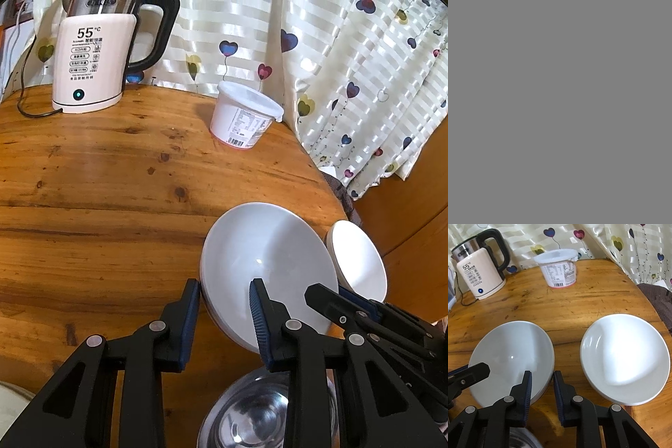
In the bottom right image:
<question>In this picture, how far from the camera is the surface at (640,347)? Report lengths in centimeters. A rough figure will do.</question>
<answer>The surface at (640,347) sits about 14 cm away.</answer>
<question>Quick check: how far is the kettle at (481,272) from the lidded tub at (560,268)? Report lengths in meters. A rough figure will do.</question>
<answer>0.27 m</answer>
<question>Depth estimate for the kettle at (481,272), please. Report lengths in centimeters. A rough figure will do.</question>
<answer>Roughly 33 cm from the viewpoint.</answer>
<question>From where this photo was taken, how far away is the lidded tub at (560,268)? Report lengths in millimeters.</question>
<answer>Somewhere near 275 mm.</answer>
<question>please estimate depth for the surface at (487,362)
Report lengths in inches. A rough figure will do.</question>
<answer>6 in.</answer>
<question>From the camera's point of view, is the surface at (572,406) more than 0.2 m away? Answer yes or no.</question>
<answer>No</answer>
